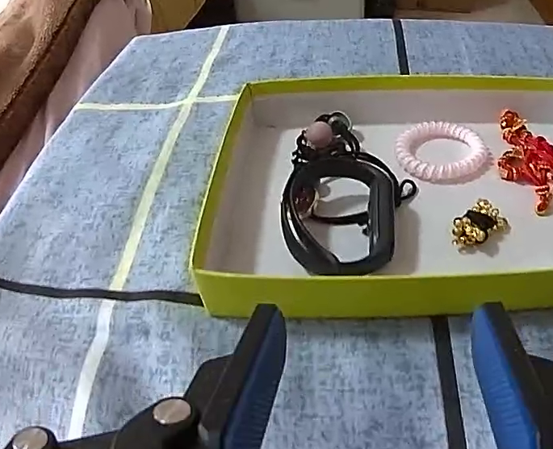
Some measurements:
(1) How far apart are the gold bell charm near <477, 228> and the lime-green tray near <465, 291> in real space, point to point (centimetres)? Answer in a sentence.
Solution: The direct distance between the gold bell charm near <477, 228> and the lime-green tray near <465, 291> works out to 4.6 centimetres.
(2) Can you see whether the red knot charm near <538, 166> or pixel <542, 381> is farther from the camera? Answer in a sentence.
Solution: Seen from the camera, of the red knot charm near <538, 166> and pixel <542, 381> the further one is the red knot charm near <538, 166>.
(3) closer to camera: the lime-green tray near <465, 291> or the gold bell charm near <477, 228>? Answer in a sentence.
Solution: Between the lime-green tray near <465, 291> and the gold bell charm near <477, 228>, the one closer to the camera is the lime-green tray.
(4) Pixel <230, 337> is how far from the camera (centimetres)? Answer in a sentence.
Solution: From the viewpoint of this photo, pixel <230, 337> is 21.6 centimetres away.
(5) How far apart, point to point, are the red knot charm near <538, 166> and pixel <59, 387> (centimetres)? Reply in plain English.
Solution: Straight-line distance, the red knot charm near <538, 166> to pixel <59, 387>: 27.3 centimetres.
(6) What distance is pixel <501, 147> from the camera at (centimetres)? Tell me briefly.
Solution: Along the camera's viewing axis, pixel <501, 147> is 27.6 centimetres out.
(7) Verify: pixel <59, 387> has smaller depth from the camera than pixel <106, 286>. Reply YES or NO.
Solution: YES.
(8) From where this photo was taken, how far away is pixel <387, 318> (centimetres)? Tell me briefly.
Solution: Pixel <387, 318> has a depth from the camera of 21.2 centimetres.
